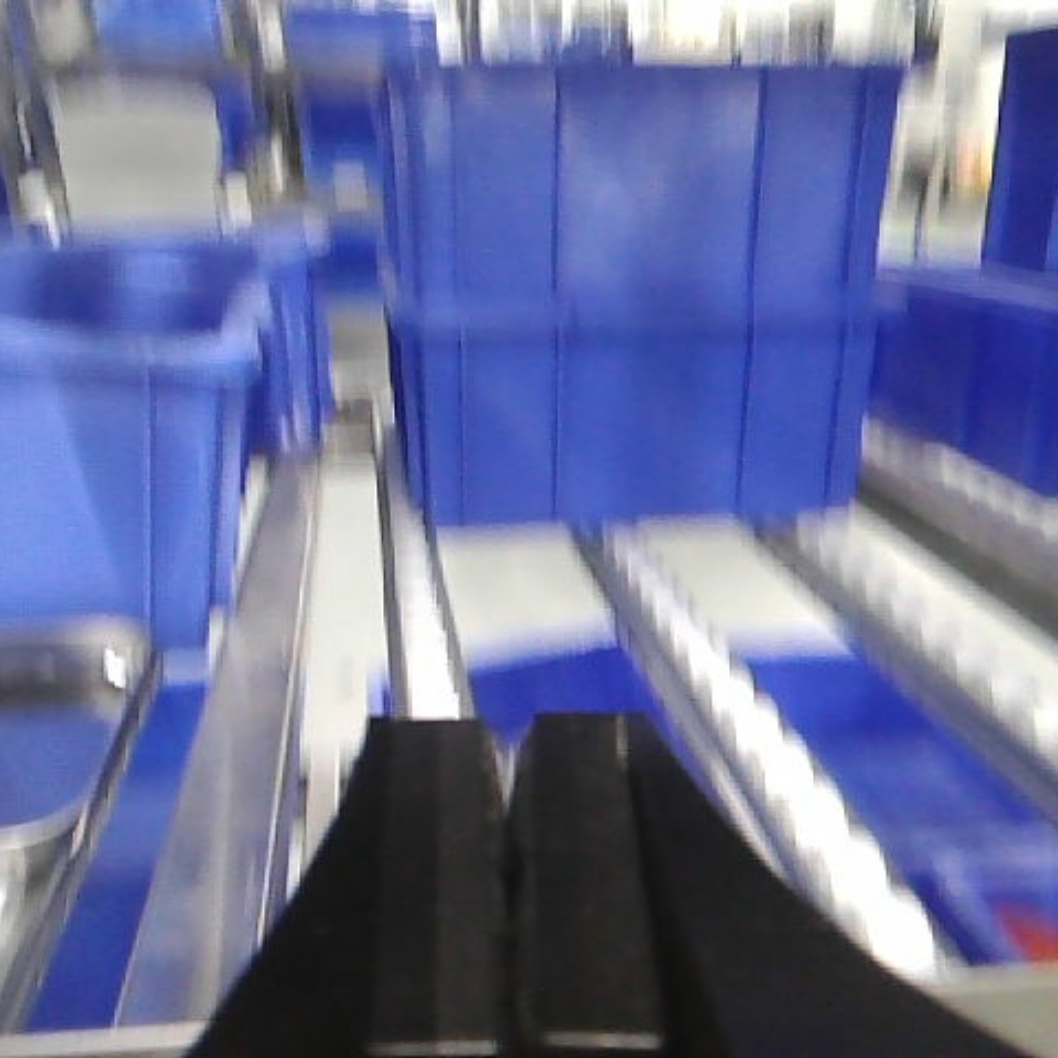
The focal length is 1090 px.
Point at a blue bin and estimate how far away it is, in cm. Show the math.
Pixel: (631, 303)
Edges: (391, 294), (869, 294)
Size in the image = 869 − 391 = 478 px
Physical size ≈ 33.1 cm
Distance from the camera = focal length × physical size ÷ size in the image = 1090 × 33.1 ÷ 478 = 75.5 cm
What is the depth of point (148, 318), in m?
0.780
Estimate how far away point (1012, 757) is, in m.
0.530
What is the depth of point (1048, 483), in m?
0.835
